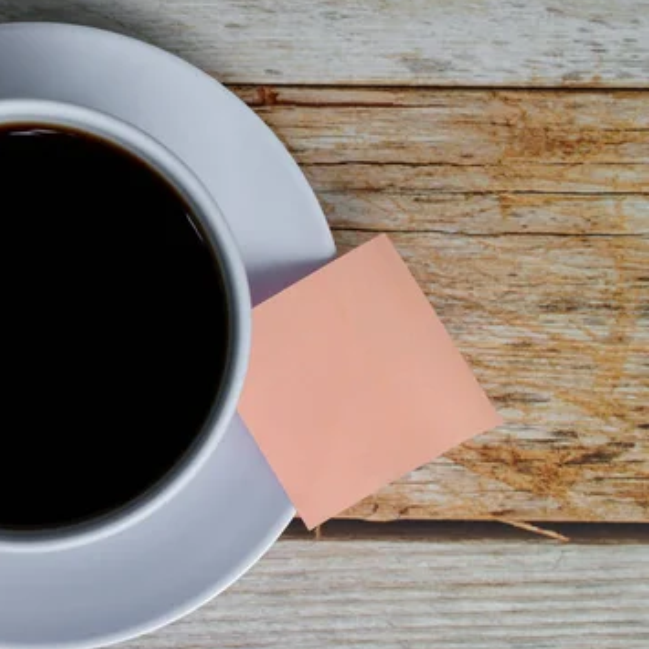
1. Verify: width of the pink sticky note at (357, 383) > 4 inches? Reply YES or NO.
NO.
